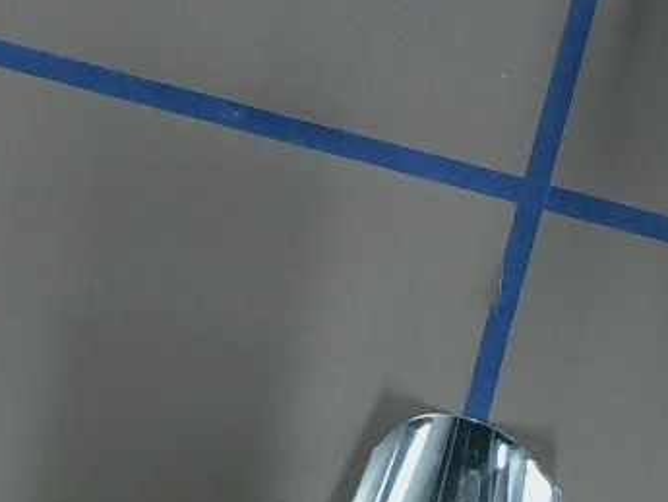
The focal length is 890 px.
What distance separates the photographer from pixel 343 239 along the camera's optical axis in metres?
0.342

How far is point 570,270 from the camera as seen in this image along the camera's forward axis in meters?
0.339

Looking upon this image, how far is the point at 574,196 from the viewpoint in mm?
338

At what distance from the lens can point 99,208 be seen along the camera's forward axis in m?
0.345

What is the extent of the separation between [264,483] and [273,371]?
42mm

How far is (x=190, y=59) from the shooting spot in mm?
342

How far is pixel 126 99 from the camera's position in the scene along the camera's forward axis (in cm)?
34.3

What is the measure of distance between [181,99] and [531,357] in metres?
0.166

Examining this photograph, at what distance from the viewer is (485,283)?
0.340 meters

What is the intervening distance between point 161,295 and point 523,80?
0.161 meters

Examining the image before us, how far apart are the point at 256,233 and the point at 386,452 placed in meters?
0.094

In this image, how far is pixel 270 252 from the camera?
0.343 m

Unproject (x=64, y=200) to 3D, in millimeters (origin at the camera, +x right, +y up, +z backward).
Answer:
(-102, 19, -345)

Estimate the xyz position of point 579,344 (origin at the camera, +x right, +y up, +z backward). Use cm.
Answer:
(9.4, -3.5, -34.0)

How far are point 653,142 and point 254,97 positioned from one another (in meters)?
0.154

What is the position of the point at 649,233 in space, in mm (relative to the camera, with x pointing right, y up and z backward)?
(121, 7, -337)

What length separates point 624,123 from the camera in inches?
13.28

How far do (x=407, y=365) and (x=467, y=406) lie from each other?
2.8cm
